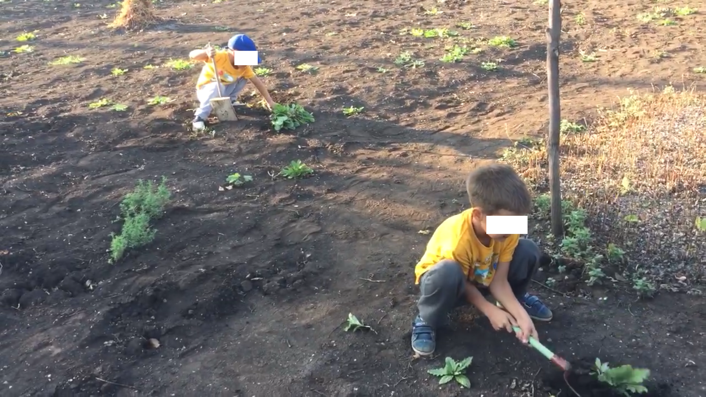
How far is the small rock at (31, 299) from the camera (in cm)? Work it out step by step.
Endpoints: (18, 302), (47, 293)
Real size ≈ 19.0 cm
Size in the image = √((47 − 18)² + (302 − 293)²) = 30 px
Focal length ≈ 610 px
Distance from the camera = focal length × real size ÷ size in the image = 610 × 19.0 ÷ 30 = 386.3 cm
